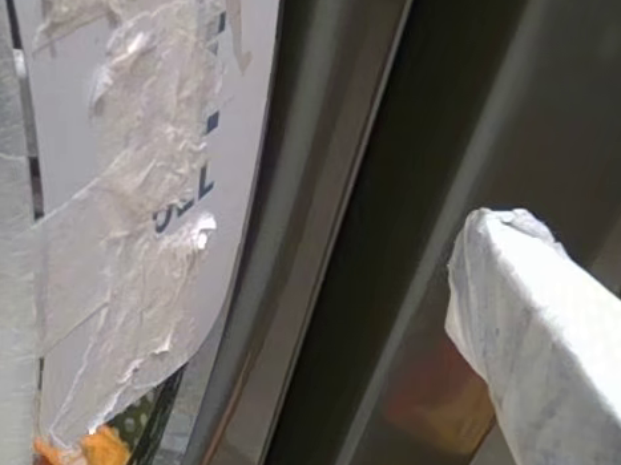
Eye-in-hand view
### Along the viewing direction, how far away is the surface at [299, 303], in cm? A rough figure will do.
25 centimetres

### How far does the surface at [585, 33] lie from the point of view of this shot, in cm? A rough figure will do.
22 centimetres

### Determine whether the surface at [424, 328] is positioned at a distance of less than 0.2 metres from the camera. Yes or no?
no

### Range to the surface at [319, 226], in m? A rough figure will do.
0.23 metres

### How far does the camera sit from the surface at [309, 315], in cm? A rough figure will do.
25 centimetres

